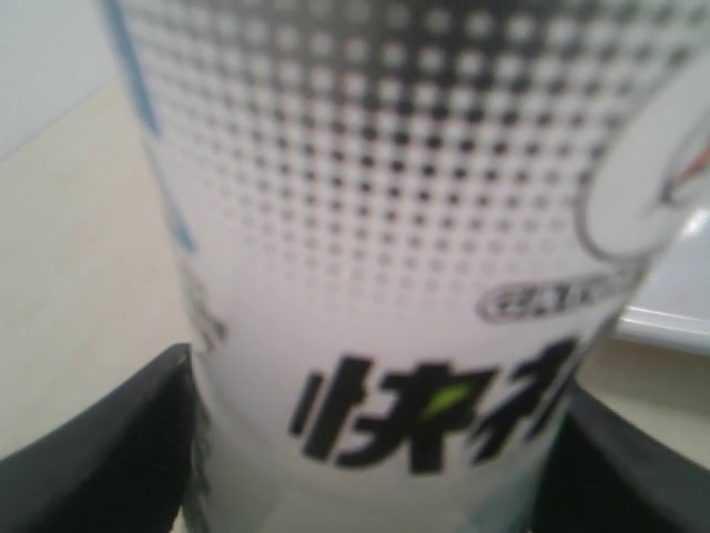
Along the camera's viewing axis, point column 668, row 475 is 7 cm out.
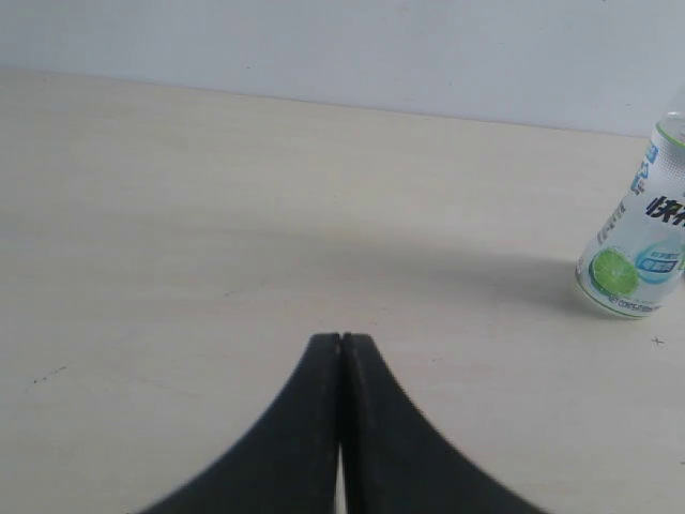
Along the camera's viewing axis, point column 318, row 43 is 62 cm out.
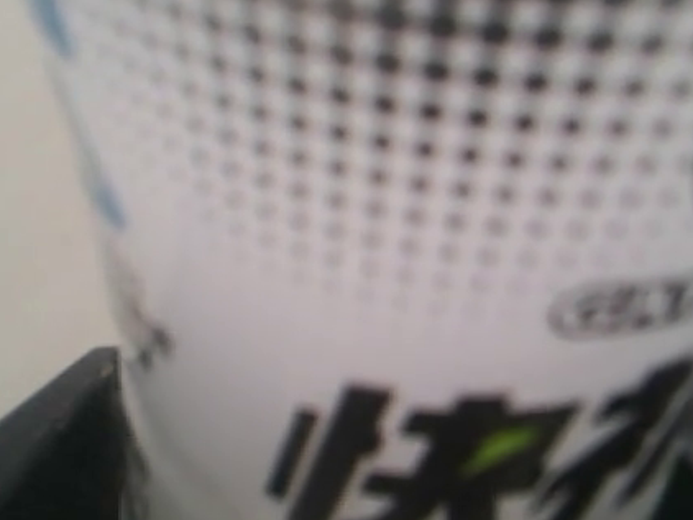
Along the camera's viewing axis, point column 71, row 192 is 26 cm out.
